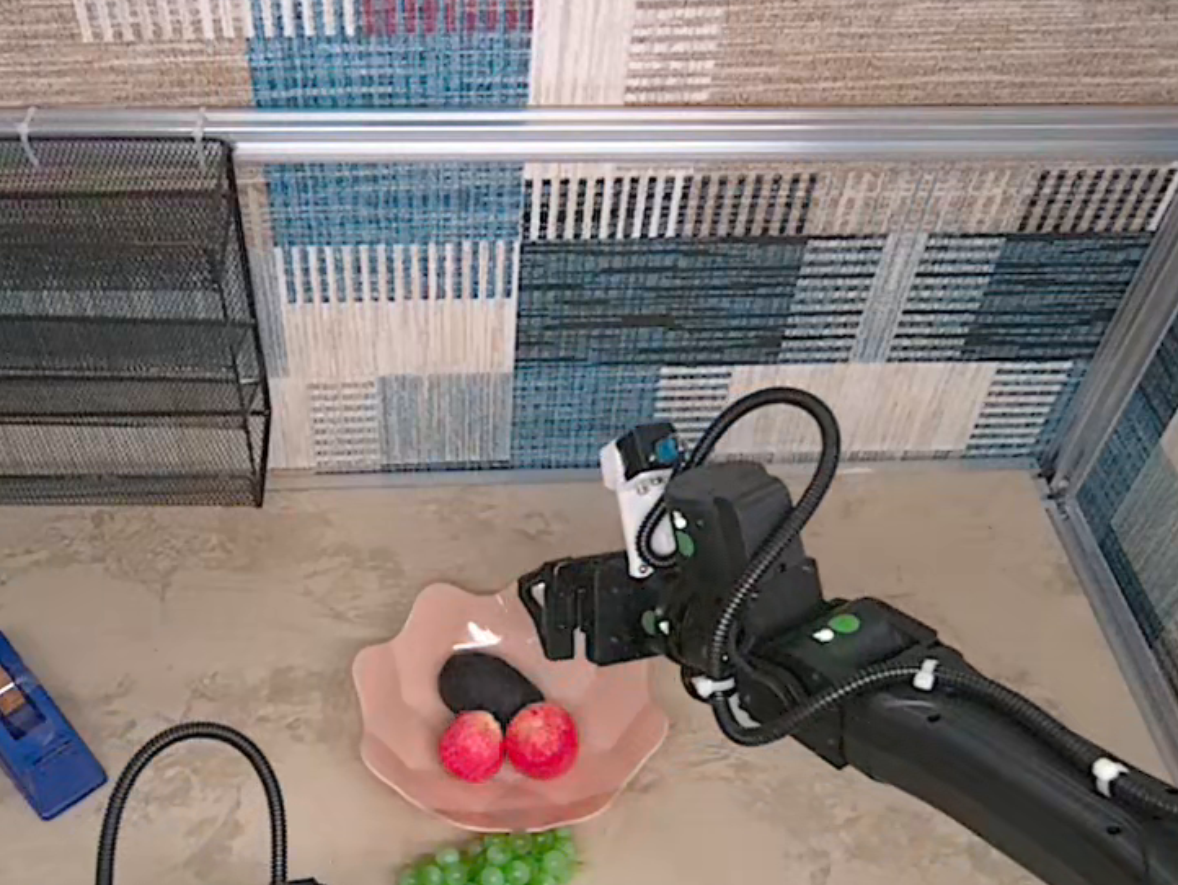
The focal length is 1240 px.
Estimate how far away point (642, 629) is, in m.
0.77
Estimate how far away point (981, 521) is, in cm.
120.4
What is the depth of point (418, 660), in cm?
104.3
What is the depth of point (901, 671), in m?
0.60
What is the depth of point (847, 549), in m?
1.20
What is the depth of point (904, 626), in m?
0.64
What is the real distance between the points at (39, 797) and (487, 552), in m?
0.47
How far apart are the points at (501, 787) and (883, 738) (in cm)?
44.3
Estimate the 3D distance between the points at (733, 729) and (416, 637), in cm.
44.1
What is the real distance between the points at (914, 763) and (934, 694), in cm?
3.4
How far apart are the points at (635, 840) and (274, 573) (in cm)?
42.1
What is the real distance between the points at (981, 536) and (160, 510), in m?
0.79
